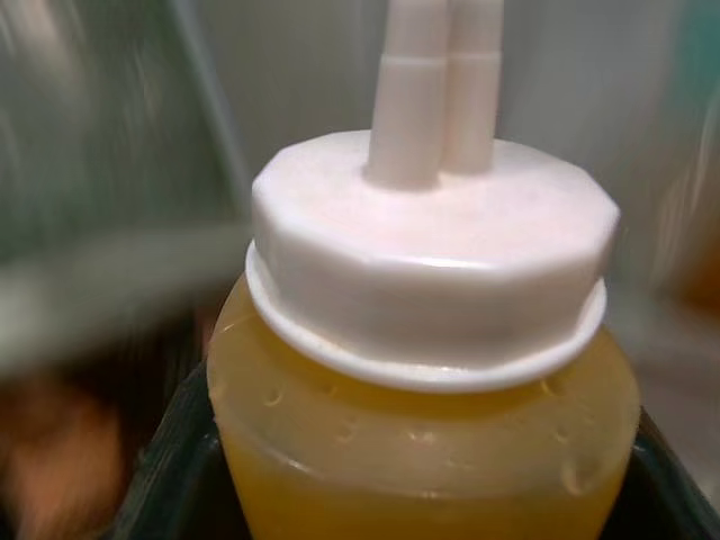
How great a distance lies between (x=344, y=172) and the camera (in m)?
0.07

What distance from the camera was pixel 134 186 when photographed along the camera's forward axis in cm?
40.4

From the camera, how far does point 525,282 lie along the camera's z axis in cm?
6.0

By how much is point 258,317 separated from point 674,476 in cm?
6.1

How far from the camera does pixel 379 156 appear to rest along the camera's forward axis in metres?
0.06

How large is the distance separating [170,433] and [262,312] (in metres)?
0.02

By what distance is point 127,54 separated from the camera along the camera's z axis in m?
0.33

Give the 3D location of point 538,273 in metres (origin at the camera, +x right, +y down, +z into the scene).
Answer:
(0.024, 0.001, 0.061)

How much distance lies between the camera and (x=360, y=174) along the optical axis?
6.4cm

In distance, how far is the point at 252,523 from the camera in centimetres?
6.3

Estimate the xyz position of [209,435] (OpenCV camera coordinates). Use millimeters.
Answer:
(-20, 22, 60)

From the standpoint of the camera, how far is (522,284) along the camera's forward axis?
0.06 meters

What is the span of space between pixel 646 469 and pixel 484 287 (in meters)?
0.03
